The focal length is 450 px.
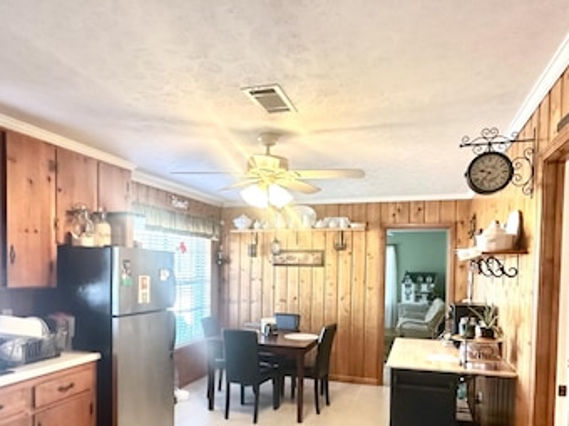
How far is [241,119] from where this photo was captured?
2.87 metres

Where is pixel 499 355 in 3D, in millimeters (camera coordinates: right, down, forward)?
(1415, 950, 2906)

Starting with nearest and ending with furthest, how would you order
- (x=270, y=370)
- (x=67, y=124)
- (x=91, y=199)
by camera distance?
1. (x=67, y=124)
2. (x=91, y=199)
3. (x=270, y=370)

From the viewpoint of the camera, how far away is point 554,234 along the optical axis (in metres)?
2.17

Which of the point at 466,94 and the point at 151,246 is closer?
the point at 466,94

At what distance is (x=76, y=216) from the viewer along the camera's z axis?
3.37 metres

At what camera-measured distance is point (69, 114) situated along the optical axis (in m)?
2.82

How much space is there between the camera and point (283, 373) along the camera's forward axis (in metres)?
4.55

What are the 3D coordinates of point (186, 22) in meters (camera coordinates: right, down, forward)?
(-0.37, -0.69, 1.80)

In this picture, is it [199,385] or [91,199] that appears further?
[199,385]

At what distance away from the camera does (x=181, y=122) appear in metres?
2.94

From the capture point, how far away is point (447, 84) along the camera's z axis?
237 cm

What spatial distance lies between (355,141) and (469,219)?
275 cm

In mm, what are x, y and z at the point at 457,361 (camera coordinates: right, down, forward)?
(1138, 992, 2887)

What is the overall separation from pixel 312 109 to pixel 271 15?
3.19 feet

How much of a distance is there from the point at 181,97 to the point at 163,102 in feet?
0.49

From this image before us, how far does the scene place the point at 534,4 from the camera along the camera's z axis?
5.60ft

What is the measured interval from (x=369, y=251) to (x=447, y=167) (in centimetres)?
187

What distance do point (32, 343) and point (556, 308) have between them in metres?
2.95

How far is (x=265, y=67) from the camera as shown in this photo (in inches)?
85.3

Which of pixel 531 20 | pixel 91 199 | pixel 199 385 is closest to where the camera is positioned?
pixel 531 20

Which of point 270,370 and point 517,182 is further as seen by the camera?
point 270,370

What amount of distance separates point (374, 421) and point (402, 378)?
5.76 feet
